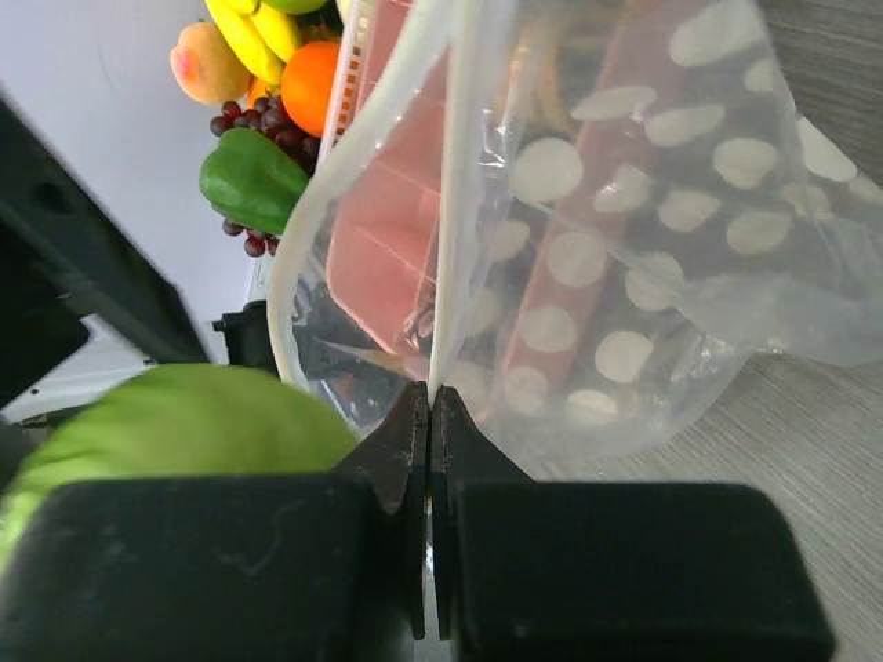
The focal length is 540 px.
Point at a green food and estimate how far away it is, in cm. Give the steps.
Pixel: (250, 179)
Opposite edges: (231, 219), (270, 141)
Span in the image = sqrt((270 - 231)^2 + (219 - 141)^2) = 87 px
True span ≈ 7.3 cm
Depth = focal length * true span / span in the image = 540 * 7.3 / 87 = 45.3 cm
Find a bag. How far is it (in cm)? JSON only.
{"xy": [566, 226], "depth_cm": 32.0}
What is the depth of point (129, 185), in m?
0.680
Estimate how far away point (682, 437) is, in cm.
32.0
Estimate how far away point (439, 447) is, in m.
0.096
